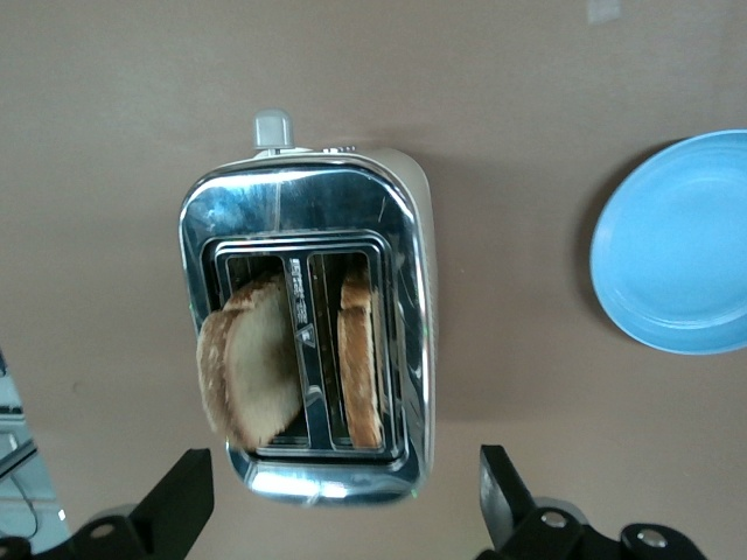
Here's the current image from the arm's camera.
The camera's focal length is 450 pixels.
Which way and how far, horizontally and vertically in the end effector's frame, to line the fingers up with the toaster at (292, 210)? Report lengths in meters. 0.038 meters to the left, then 0.096 meters up.
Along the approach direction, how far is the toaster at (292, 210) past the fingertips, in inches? 4.0 inches.
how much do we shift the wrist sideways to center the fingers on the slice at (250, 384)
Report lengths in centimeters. 6.6 centimeters to the left.
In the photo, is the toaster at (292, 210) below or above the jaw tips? Above.
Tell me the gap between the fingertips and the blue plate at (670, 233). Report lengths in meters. 0.377 meters.
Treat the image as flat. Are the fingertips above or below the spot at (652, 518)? Above.
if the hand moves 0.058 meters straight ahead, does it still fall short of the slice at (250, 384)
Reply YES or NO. YES.
